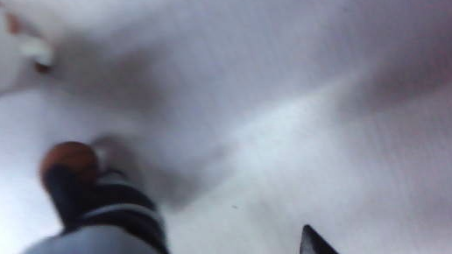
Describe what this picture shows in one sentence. A blurry view of a pale surface with soft shadows and a bright patch of light, with a reddish-brown rounded thing beside a black and grey striped object at the lower left and a partly visible white and brown object at the upper left.
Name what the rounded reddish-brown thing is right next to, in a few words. a black and grey striped object
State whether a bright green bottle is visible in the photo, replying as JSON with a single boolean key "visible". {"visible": false}
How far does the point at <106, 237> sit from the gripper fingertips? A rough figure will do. about 2 cm
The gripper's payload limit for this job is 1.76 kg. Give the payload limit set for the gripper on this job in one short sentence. The gripper's payload limit is 1.76 kg.
